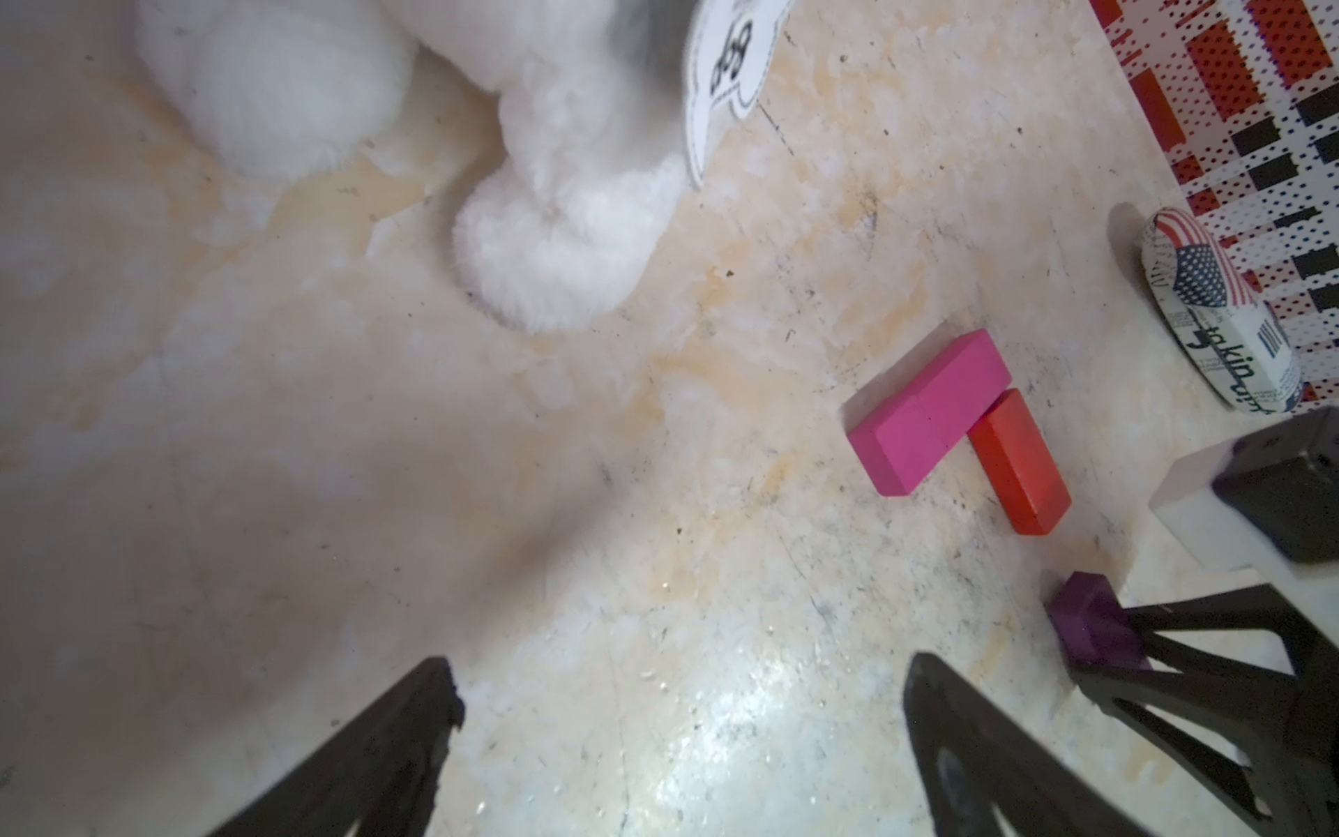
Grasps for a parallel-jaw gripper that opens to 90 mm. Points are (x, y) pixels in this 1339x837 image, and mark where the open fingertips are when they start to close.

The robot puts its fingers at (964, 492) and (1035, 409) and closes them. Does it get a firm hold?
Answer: Yes

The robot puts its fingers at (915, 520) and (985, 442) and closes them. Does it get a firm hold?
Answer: No

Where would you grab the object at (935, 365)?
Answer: [[937, 312], [959, 467]]

